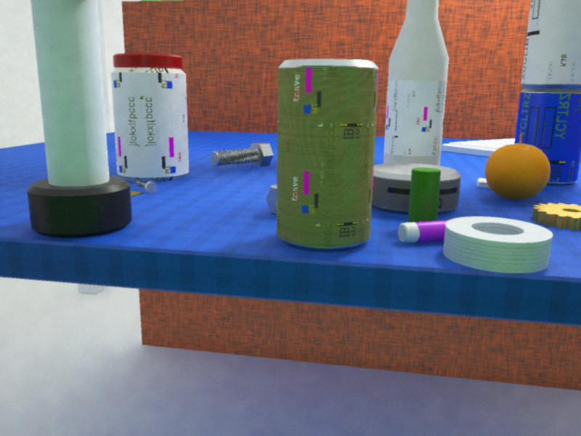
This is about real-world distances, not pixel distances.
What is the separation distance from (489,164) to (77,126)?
381 millimetres

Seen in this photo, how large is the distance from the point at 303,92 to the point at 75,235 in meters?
0.19

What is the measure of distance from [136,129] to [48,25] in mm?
230

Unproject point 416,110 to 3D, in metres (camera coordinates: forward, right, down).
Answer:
(0.517, 0.127, -0.108)

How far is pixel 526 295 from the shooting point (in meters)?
0.30

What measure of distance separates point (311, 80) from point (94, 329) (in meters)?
1.50

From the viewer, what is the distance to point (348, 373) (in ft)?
4.51

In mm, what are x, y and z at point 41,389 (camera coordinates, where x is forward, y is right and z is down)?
(1277, -618, 427)

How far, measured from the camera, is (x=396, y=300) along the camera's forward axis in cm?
31.9

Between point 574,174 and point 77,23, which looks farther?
point 574,174

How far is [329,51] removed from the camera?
48.23 inches

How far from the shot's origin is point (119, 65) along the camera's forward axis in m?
0.56

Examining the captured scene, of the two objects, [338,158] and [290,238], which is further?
[290,238]

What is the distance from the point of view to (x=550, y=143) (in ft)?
1.92

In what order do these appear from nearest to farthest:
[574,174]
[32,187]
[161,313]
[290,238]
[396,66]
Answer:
[290,238] < [32,187] < [396,66] < [574,174] < [161,313]

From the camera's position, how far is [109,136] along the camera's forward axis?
3.767 feet

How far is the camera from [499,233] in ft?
1.14

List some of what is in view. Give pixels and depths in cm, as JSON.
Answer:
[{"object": "can", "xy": [325, 152], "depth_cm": 31.9}, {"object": "bolt", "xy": [148, 187], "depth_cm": 51.9}, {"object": "jar", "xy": [149, 117], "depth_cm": 56.5}]
